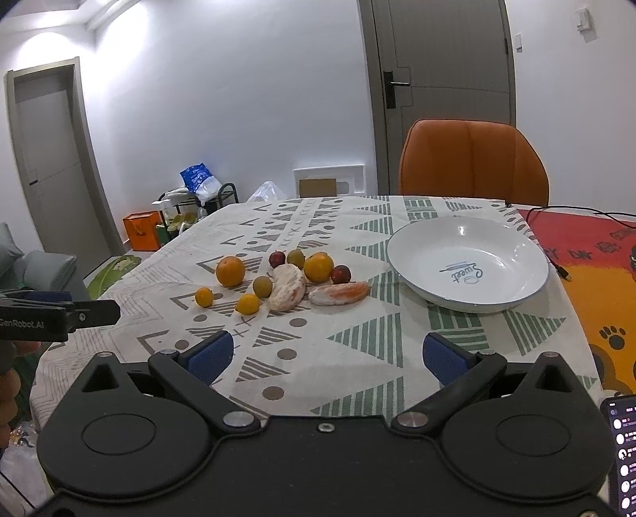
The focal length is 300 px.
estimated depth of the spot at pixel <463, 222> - 40.5 cm.
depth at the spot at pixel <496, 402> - 5.6 cm.
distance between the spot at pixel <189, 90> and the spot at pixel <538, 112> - 221.5 cm.
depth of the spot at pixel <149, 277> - 44.0 cm.
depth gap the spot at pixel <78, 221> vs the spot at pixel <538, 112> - 92.9 cm.
